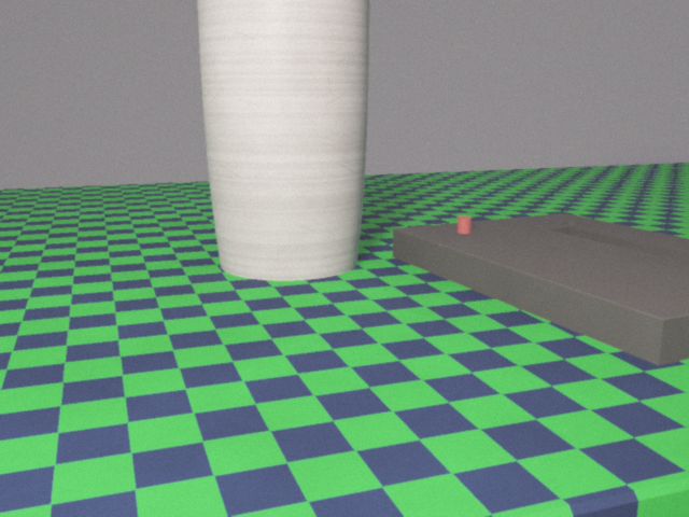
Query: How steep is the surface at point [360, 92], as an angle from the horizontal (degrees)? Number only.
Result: 89
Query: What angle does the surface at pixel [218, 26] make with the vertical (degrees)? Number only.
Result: 0
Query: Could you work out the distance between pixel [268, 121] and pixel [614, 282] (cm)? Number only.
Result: 19.2
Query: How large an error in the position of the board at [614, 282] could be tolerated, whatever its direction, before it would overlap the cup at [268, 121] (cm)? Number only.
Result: 2.4
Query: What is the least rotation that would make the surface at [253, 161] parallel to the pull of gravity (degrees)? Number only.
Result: 3
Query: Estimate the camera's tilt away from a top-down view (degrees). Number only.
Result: 77
